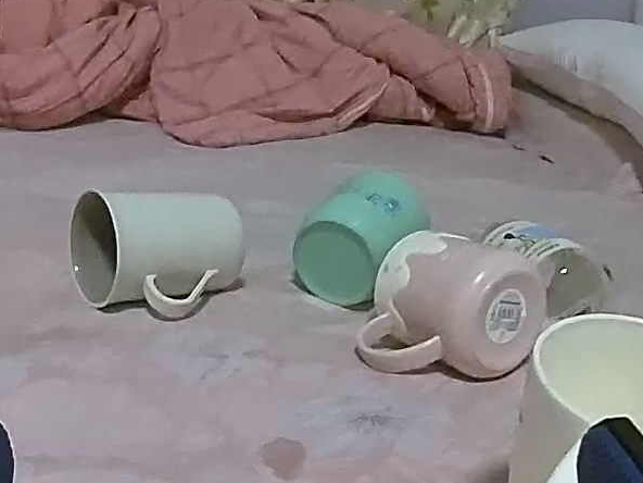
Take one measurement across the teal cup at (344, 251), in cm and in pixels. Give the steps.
True size ≈ 11.8 cm
Endpoints: (312, 294), (401, 178)
Size in the image = √((401 - 312)² + (294 - 178)²) = 146 px
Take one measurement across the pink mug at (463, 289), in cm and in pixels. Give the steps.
True size ≈ 7.5 cm
Endpoints: (441, 360), (478, 244)
Size in the image = √((478 - 441)² + (360 - 244)²) = 122 px
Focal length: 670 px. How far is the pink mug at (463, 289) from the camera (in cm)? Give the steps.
Distance = focal length · true size / size in the image = 670 · 7.5 / 122 = 41.2 cm
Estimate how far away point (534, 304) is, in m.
0.406
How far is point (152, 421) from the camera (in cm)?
32.3
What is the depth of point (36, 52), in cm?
101.1
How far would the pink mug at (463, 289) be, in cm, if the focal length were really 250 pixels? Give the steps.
Distance = focal length · true size / size in the image = 250 · 7.5 / 122 = 15.4 cm
